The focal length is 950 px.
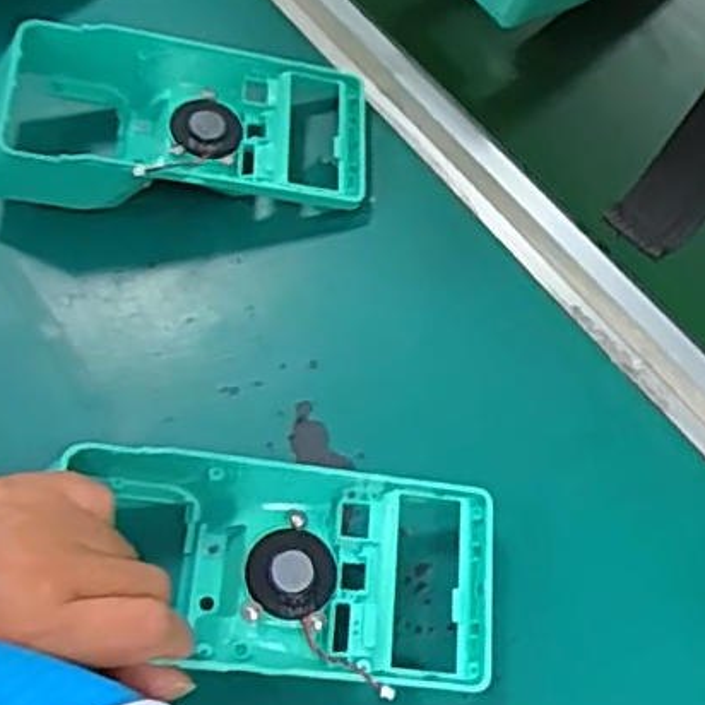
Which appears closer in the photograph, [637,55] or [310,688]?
[310,688]

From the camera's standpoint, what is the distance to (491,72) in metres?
0.53

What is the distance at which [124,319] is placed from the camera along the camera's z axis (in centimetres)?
44.8

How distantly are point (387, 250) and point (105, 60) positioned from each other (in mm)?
171

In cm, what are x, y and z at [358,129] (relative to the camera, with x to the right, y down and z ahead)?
(0.3, -11.4, 48.8)

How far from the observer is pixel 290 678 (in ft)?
1.13

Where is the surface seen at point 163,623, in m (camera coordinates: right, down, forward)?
(-0.063, 0.090, 0.315)

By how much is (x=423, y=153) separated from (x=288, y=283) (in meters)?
0.11

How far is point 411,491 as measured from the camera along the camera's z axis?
383mm

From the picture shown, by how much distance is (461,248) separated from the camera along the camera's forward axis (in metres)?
0.46

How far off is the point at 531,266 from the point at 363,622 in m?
0.19

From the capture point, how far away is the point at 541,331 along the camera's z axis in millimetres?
441

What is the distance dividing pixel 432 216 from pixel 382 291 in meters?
0.05

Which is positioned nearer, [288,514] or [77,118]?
[288,514]

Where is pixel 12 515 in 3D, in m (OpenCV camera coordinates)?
(-0.117, 0.056, 0.327)

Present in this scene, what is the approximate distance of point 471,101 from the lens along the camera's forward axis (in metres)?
0.52

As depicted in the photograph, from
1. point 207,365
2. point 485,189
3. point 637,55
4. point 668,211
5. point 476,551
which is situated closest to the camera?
point 668,211

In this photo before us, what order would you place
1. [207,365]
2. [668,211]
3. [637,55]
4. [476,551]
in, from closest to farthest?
[668,211] < [476,551] < [207,365] < [637,55]

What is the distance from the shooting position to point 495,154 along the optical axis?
488mm

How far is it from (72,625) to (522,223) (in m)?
0.29

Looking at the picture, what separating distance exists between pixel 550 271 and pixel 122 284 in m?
0.21

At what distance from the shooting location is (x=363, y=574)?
378 millimetres

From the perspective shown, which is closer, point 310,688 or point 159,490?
point 310,688
